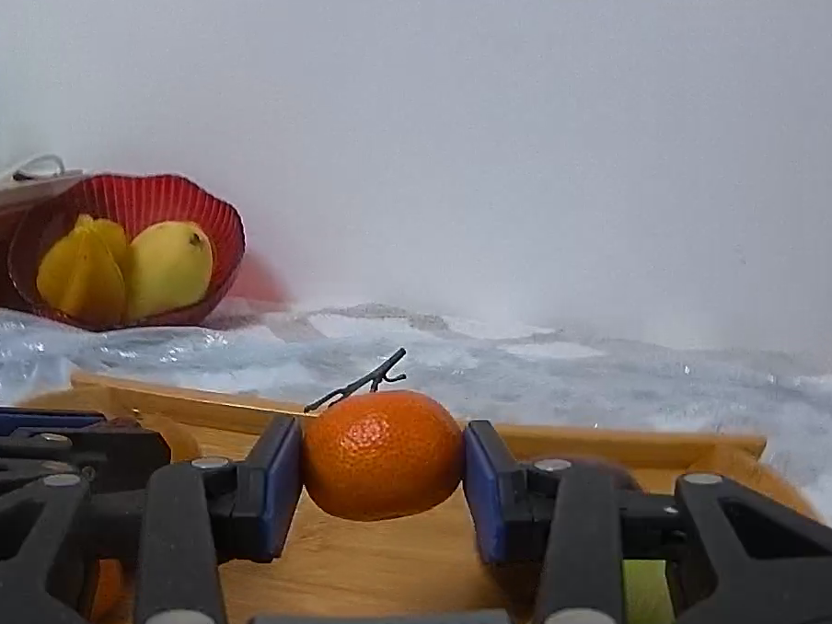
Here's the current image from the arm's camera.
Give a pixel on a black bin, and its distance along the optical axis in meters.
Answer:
Not in view.
Where in the image do you see a tangerine, and how far from the camera (in meters)?
Answer:
(x=381, y=457), 0.13 meters
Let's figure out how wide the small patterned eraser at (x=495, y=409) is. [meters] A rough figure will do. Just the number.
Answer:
No small patterned eraser in view.
